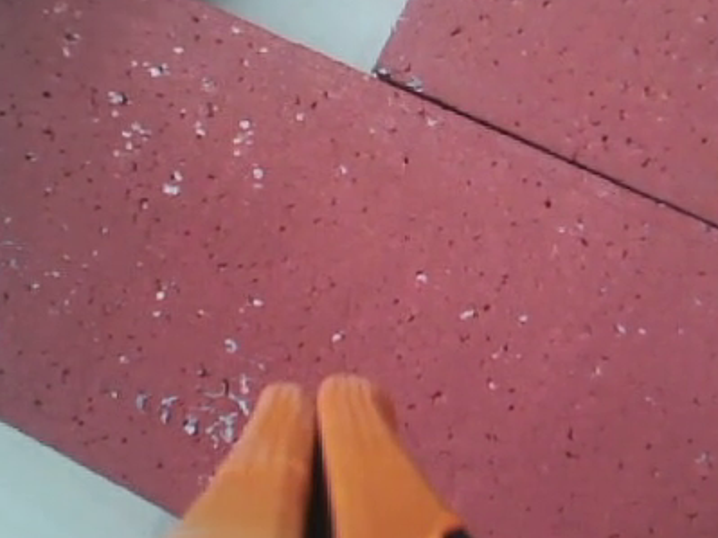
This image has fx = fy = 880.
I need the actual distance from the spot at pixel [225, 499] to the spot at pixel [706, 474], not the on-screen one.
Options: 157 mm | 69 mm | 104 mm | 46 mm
157 mm
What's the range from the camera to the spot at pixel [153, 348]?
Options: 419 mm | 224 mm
224 mm
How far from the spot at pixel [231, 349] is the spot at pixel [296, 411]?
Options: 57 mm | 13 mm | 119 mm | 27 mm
119 mm
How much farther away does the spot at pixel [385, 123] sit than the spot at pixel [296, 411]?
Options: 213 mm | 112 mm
112 mm
